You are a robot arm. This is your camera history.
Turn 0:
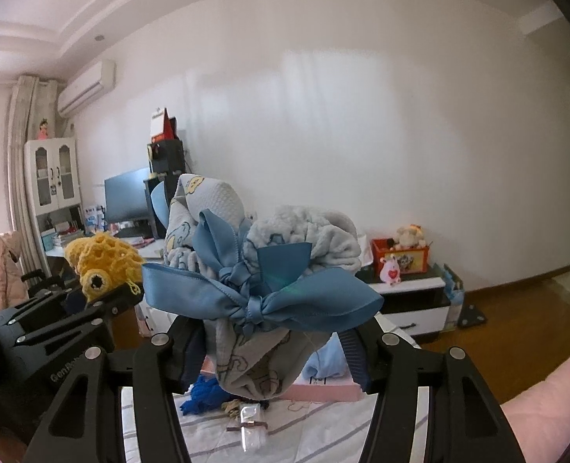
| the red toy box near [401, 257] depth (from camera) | 1.4 m |
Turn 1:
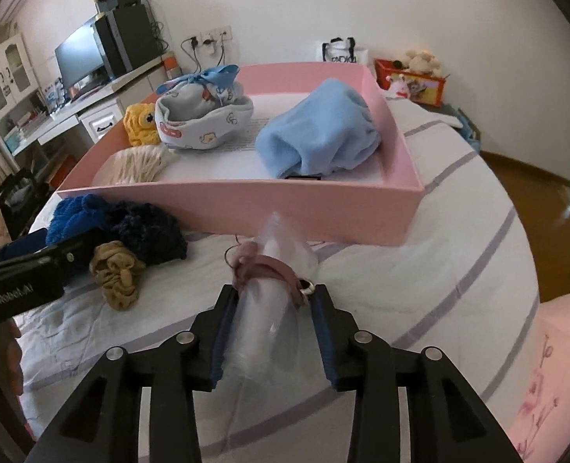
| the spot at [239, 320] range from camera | 0.1 m |
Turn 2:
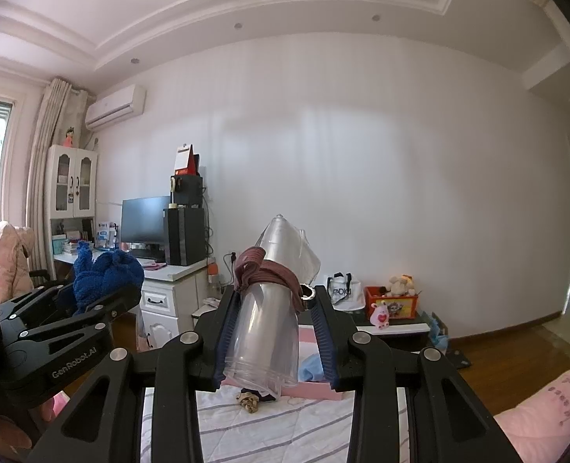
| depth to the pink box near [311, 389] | 0.4 m |
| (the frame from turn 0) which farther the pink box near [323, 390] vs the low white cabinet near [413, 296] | the low white cabinet |
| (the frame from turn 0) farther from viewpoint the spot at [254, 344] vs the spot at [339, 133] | the spot at [339, 133] |
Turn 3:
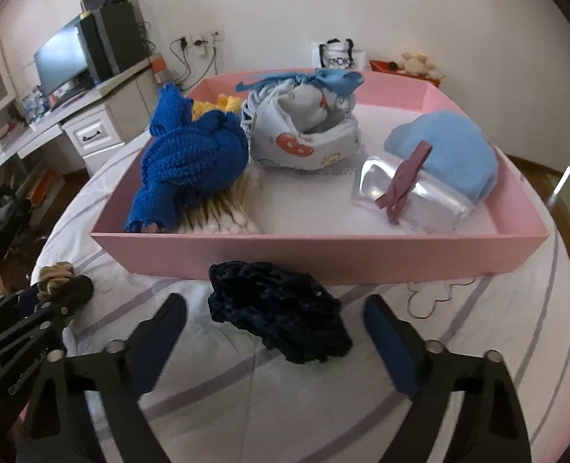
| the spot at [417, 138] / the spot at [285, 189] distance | 0.1 m |
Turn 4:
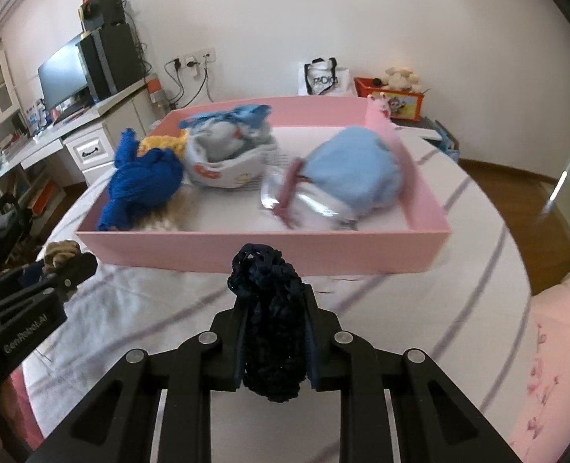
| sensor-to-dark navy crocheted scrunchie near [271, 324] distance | 0.1 m |
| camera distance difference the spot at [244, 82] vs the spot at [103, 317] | 1.0 m |
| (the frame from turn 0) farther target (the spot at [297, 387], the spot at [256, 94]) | the spot at [256, 94] |
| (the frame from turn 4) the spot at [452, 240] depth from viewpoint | 0.2 m |
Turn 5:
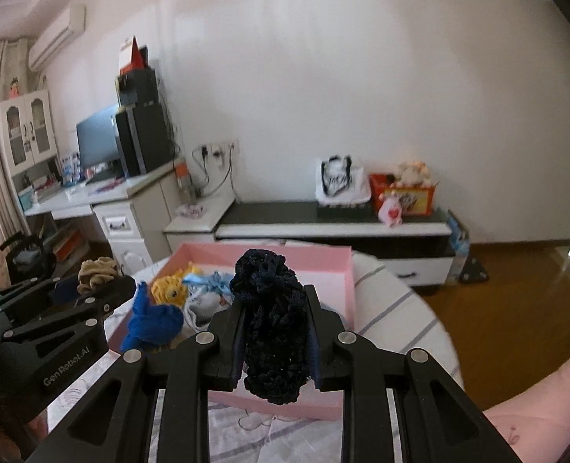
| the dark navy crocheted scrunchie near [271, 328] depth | 0.1 m |
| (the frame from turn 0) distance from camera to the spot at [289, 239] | 0.1 m |
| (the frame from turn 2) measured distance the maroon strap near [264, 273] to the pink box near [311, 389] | 0.4 m |
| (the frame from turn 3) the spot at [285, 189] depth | 0.2 m |
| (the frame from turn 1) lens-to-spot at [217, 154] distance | 0.2 m |
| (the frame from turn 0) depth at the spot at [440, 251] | 1.5 m |
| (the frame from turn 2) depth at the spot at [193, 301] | 1.5 m |
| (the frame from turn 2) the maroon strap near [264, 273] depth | 0.1 m |
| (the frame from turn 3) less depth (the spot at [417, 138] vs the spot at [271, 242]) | the spot at [271, 242] |
